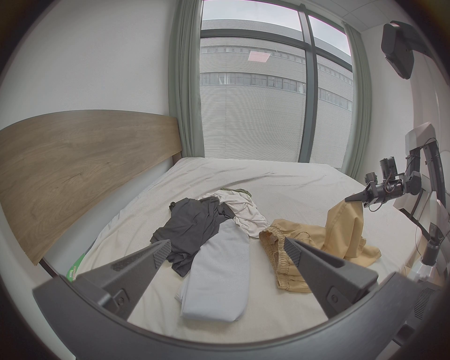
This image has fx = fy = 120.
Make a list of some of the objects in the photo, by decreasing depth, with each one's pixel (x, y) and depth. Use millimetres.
- white garment: [248, 217]; 467 mm
- black garment: [192, 222]; 422 mm

